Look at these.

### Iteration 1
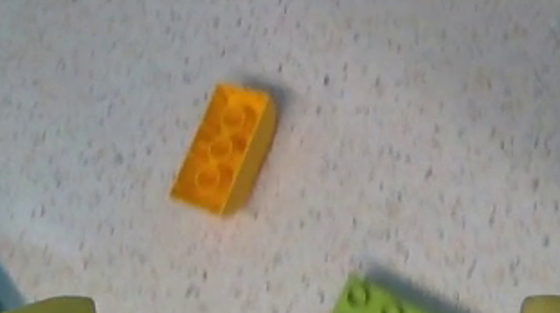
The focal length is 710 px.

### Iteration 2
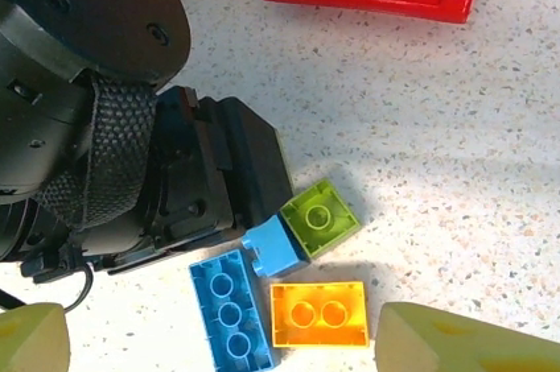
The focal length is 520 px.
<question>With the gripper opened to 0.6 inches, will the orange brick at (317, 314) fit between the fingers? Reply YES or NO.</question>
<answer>NO</answer>
